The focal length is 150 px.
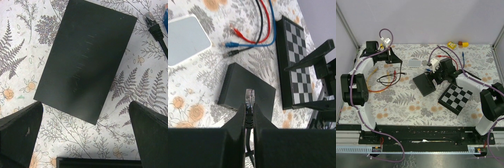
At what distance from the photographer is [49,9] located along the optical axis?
245 millimetres

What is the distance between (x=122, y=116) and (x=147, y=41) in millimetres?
119

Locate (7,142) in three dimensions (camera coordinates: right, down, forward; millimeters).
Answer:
(-43, 33, 83)

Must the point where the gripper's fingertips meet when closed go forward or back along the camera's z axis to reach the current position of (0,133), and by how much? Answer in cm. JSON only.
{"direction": "back", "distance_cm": 7.1}

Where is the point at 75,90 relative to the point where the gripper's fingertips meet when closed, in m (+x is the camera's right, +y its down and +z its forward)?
(-0.014, -0.011, 0.066)

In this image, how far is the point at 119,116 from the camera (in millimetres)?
233

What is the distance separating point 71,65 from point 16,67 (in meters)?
0.102

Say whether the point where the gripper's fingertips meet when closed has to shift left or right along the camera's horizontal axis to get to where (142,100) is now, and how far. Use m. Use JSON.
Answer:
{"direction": "right", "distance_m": 0.086}

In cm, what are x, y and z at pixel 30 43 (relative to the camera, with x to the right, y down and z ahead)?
(-8.8, -6.6, 25.0)

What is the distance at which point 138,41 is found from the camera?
22.7 cm

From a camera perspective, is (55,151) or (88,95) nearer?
(88,95)

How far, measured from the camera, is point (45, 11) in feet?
0.806

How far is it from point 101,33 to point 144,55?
0.073 meters

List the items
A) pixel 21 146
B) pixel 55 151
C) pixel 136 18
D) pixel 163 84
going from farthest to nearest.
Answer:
pixel 55 151
pixel 163 84
pixel 136 18
pixel 21 146

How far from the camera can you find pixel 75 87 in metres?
0.215

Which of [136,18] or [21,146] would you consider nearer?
[21,146]

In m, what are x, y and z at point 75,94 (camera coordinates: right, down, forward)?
(-0.013, 0.015, 0.215)

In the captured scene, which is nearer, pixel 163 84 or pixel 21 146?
pixel 21 146

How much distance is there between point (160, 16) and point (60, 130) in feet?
0.765

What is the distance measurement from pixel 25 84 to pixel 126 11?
0.645ft

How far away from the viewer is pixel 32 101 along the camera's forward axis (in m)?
0.252

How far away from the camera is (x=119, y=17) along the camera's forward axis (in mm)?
205

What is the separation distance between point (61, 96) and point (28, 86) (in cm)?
6.9

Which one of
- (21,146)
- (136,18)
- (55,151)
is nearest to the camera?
(21,146)

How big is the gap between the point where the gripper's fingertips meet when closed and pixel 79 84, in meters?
0.068

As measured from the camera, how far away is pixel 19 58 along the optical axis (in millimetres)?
253

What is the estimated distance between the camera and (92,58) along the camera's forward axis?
211 millimetres
